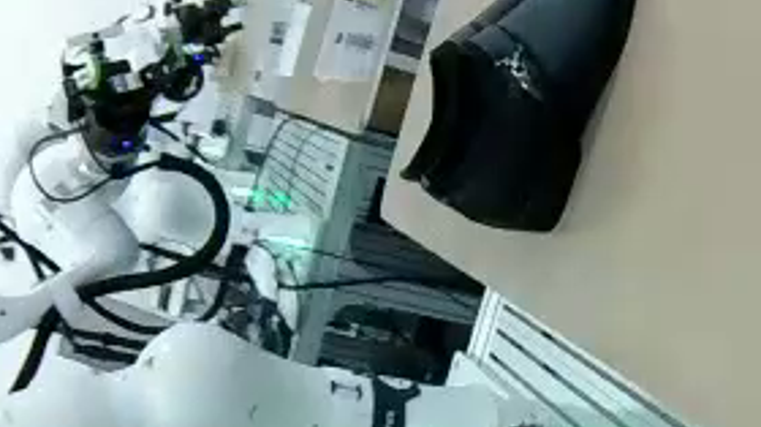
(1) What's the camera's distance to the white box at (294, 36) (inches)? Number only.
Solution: 108.1
